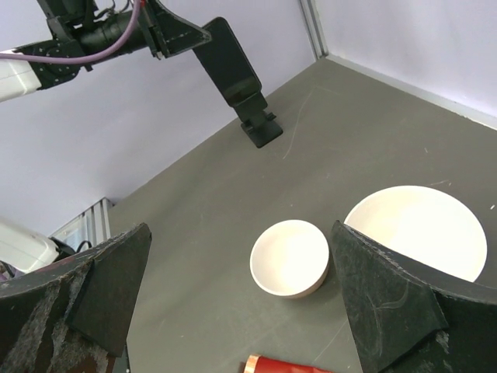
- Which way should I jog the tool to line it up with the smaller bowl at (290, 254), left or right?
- Right.
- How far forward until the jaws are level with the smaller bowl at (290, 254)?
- 14.7 cm.
